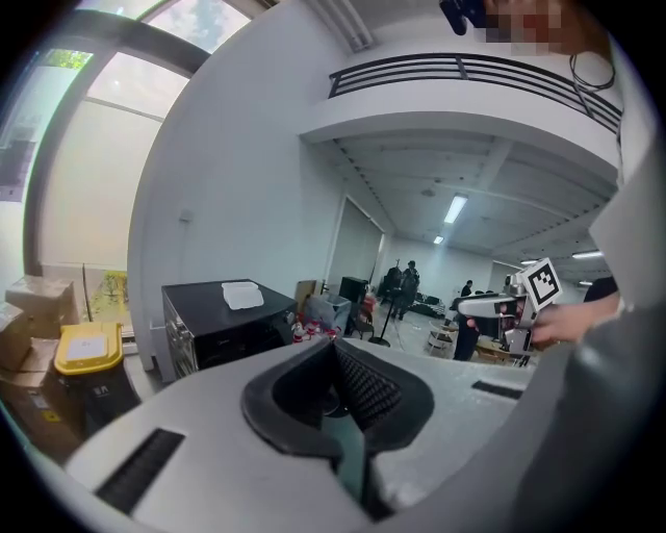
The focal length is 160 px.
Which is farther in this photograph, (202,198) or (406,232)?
(406,232)

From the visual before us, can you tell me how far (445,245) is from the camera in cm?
518.5

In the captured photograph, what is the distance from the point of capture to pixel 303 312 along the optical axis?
2.252 metres

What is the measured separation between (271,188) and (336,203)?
4.097 ft

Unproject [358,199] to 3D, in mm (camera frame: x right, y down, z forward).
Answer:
(562, -1317, 3104)

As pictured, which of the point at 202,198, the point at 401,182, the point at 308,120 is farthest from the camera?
the point at 401,182

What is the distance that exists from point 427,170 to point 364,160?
93.1 centimetres

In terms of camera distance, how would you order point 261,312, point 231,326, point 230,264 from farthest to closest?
point 230,264
point 261,312
point 231,326

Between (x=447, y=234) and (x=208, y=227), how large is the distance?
6176 mm

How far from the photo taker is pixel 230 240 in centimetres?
118.7

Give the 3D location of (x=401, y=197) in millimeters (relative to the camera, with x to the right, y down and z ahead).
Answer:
(1499, -1409, 3074)

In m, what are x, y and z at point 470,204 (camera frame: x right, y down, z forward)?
(2.602, -1.087, 2.262)

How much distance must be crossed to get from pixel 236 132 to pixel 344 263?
9.668ft

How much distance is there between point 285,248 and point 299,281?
21.35 inches

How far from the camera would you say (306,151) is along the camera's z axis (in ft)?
5.296

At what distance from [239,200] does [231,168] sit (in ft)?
0.902

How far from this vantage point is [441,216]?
3304 millimetres

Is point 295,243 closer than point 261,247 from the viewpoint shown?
No

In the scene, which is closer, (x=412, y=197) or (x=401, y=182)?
(x=401, y=182)

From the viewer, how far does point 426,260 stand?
5512 millimetres

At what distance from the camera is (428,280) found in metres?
5.441

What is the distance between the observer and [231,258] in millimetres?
1230

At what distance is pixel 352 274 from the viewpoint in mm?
3984
